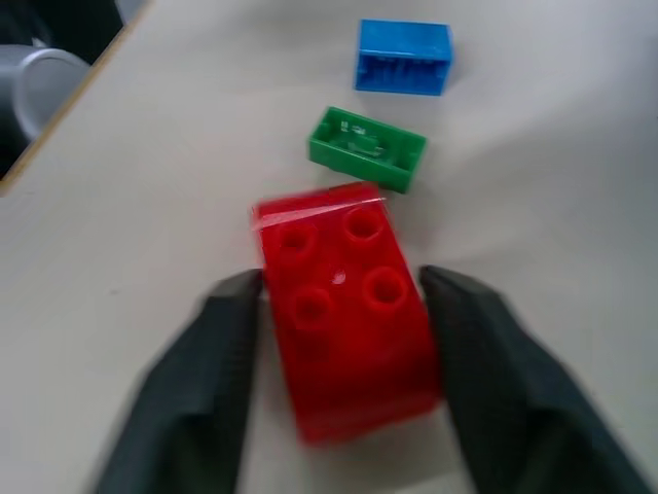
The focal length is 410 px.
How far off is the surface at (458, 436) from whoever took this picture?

roughly 8.4 cm

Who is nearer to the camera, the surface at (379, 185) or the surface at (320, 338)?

the surface at (320, 338)

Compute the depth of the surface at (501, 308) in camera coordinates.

roughly 7.9 cm

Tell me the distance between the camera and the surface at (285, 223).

roughly 10.0 cm

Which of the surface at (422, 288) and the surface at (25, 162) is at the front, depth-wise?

the surface at (422, 288)

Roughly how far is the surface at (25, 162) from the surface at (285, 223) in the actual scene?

roughly 9.3 cm

